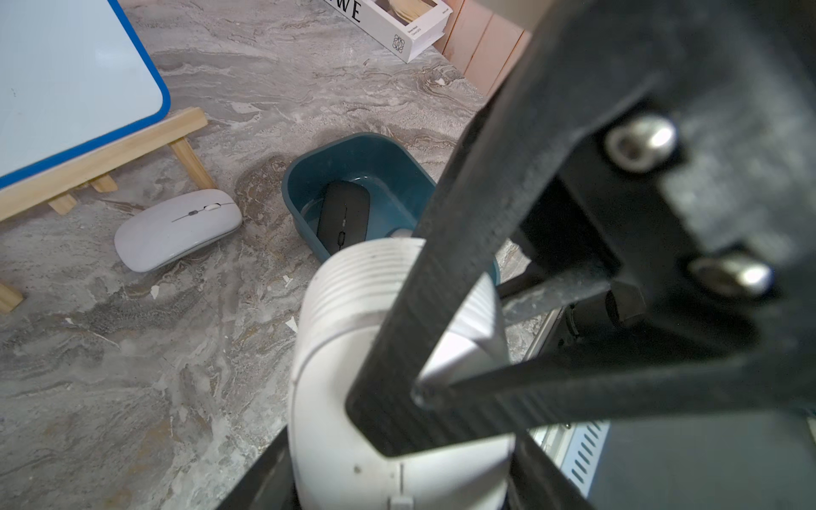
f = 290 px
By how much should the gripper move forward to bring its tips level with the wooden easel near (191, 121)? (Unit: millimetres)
219mm more.
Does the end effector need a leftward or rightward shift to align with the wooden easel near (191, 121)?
Easy: left.
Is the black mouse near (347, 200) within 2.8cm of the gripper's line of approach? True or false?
false
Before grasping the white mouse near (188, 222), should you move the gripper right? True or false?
false
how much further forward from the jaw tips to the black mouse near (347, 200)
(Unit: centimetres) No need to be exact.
It's 28cm.
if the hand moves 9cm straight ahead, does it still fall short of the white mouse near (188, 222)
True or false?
true
